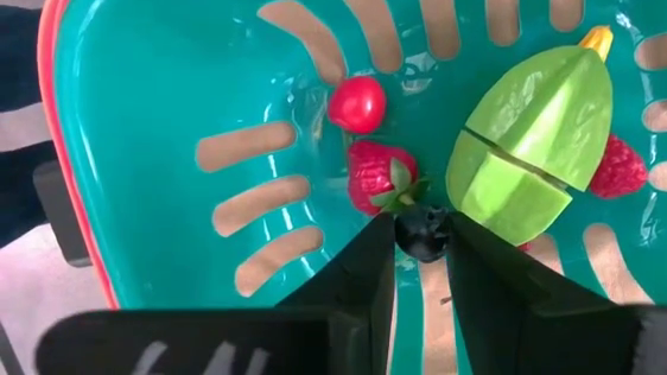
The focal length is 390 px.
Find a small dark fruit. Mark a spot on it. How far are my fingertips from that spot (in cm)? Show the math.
Where the fingertips would meet: pixel (423, 226), depth ≈ 10.9 cm
Small dark fruit: pixel (421, 230), depth ≈ 10.3 cm
Ahead = object depth - fingertip depth = 10.3 - 10.9 = -0.6 cm
Right of the fingertips ≈ -0.1 cm
Down from the fingertips ≈ 0.0 cm
Distance = √(ahead² + right² + down²) = √((-0.6)² + (-0.1)² + 0.0²) = 0.6 cm
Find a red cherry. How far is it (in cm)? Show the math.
Pixel: (357, 103)
Edge pixels: (354, 133), (361, 76)
Size in the image = √((361 - 354)² + (133 - 76)²) = 57 px
True size ≈ 2.4 cm
Distance = focal length × true size / size in the image = 390 × 2.4 / 57 = 16.4 cm
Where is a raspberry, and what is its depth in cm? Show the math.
Pixel: (617, 167)
Edge pixels: (611, 197), (632, 148)
Size in the image = √((632 - 611)² + (197 - 148)²) = 53 px
True size ≈ 2.2 cm
Distance = focal length × true size / size in the image = 390 × 2.2 / 53 = 16.2 cm
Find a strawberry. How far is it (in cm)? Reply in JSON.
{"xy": [378, 173], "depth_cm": 15.9}
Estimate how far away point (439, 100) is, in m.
0.177
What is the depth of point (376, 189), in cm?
16.0
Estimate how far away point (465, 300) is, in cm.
8.5
